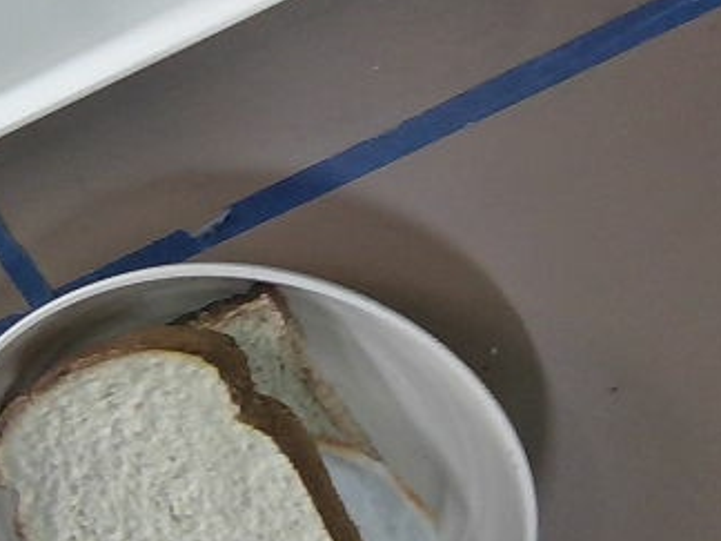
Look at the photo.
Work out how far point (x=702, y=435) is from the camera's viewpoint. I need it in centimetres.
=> around 34.9 centimetres
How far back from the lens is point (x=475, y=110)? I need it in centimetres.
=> around 29.9 centimetres
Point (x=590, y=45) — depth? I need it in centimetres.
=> around 28.9 centimetres
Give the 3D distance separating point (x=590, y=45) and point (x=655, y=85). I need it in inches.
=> around 0.9 inches
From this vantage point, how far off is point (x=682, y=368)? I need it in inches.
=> around 13.3 inches
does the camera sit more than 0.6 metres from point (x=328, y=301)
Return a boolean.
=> false
